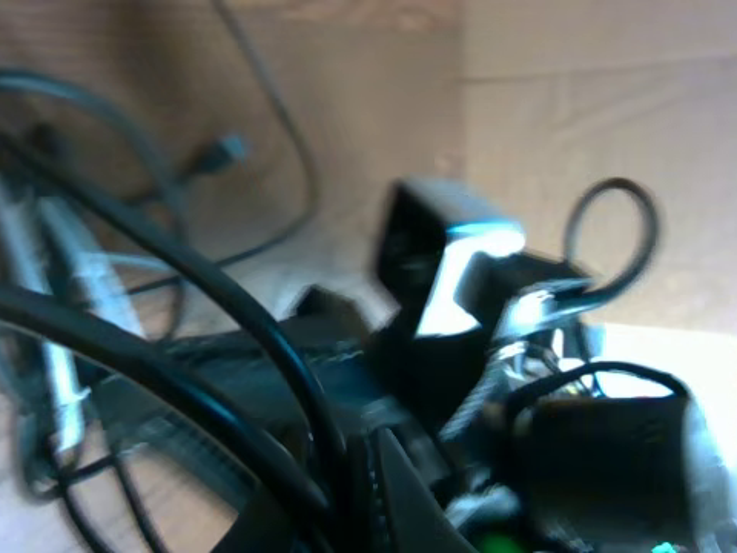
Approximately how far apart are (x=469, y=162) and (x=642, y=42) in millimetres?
282

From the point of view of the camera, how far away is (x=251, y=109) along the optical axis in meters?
0.339

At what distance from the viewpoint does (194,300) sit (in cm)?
30.3

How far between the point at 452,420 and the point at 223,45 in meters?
0.268

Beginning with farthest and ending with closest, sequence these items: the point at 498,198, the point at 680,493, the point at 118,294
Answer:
1. the point at 498,198
2. the point at 118,294
3. the point at 680,493

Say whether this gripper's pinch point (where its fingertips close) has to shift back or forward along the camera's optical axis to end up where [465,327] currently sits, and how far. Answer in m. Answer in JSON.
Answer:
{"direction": "forward", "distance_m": 0.058}

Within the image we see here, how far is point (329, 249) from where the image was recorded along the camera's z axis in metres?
0.455

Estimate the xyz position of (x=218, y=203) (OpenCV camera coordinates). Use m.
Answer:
(-0.097, -0.047, 0.318)

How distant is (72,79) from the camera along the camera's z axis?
0.221 metres

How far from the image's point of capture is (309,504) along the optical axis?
6.8 centimetres

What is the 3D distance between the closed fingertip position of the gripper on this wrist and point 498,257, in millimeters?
77

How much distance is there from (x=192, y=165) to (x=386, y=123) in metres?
0.300

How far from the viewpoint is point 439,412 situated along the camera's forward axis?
167mm

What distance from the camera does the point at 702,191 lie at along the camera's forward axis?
28.43 inches

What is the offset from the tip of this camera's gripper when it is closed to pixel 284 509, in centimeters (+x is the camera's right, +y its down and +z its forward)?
(-0.4, -0.4, -3.1)

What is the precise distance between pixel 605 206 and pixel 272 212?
0.597 meters

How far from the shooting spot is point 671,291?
0.783 metres

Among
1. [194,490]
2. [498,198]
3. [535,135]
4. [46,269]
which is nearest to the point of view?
[46,269]

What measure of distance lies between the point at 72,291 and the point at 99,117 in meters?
0.092

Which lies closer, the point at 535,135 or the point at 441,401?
the point at 441,401

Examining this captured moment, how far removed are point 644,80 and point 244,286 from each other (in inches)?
25.56

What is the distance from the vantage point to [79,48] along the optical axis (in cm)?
22.3

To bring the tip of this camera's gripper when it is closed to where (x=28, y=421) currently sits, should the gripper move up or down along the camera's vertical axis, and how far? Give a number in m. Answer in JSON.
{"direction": "down", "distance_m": 0.031}

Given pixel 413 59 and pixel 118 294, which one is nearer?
pixel 118 294

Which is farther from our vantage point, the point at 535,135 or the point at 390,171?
the point at 535,135

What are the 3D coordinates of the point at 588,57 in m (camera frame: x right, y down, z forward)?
(0.310, -0.310, 0.721)

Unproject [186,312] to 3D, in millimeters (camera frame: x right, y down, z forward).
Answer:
(-111, 22, 297)
